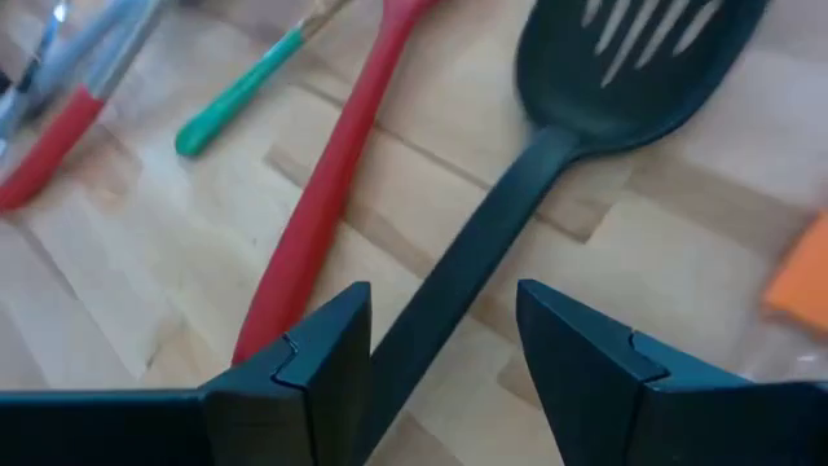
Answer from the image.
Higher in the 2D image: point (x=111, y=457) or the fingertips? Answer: the fingertips
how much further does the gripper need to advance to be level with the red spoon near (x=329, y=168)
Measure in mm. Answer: 85 mm
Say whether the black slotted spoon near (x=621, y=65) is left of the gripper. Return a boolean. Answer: false
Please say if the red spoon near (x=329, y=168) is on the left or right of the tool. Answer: left
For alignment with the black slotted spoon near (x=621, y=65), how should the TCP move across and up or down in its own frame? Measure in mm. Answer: 66 mm right; 58 mm up
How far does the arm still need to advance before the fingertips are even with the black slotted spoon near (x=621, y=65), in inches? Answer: 2.7 in
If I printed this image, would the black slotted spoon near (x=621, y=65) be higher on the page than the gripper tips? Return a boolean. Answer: true
